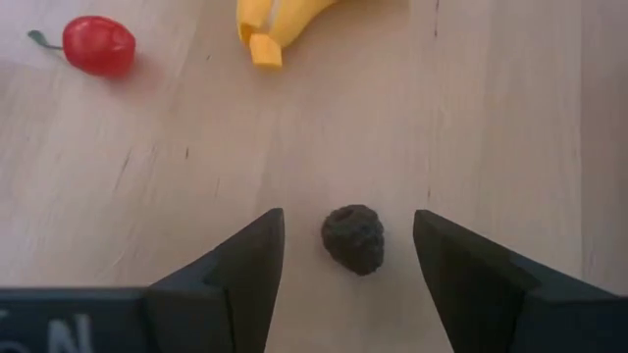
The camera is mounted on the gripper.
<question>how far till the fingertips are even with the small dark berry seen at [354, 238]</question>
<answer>0.6 cm</answer>
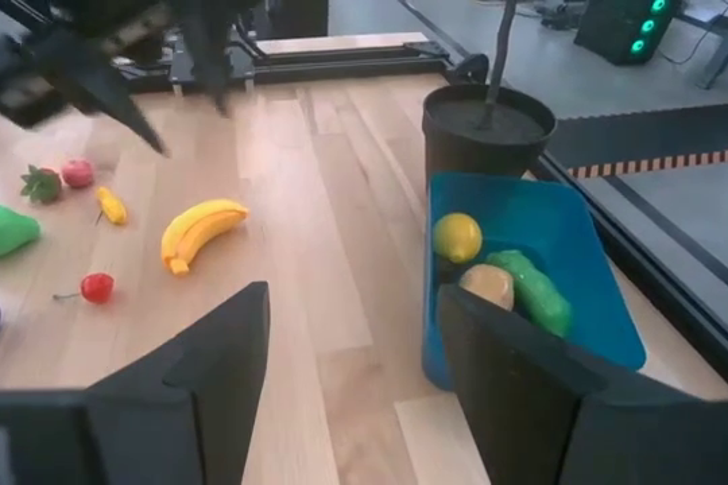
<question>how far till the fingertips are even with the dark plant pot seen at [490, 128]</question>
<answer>32.7 cm</answer>
